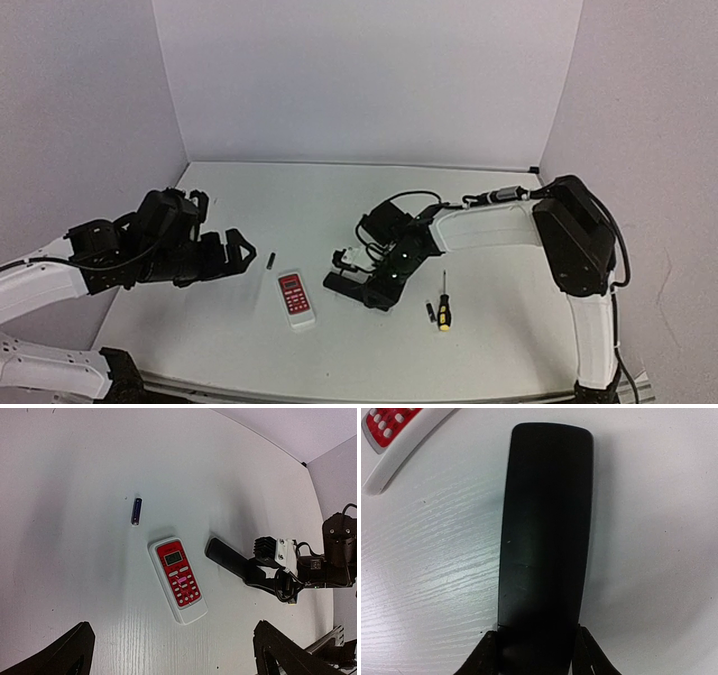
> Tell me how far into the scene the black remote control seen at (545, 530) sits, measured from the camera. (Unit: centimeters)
~7.7 cm.
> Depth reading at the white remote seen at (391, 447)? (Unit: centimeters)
~7.2 cm.
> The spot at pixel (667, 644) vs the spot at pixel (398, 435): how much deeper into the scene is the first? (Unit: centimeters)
~2.5 cm.
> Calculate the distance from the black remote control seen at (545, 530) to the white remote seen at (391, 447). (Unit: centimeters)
~9.1 cm.
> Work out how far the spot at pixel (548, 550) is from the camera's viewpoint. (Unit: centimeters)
~7.8 cm.
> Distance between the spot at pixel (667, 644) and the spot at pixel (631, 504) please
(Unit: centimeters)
~9.9 cm.
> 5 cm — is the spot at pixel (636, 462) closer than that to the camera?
No.
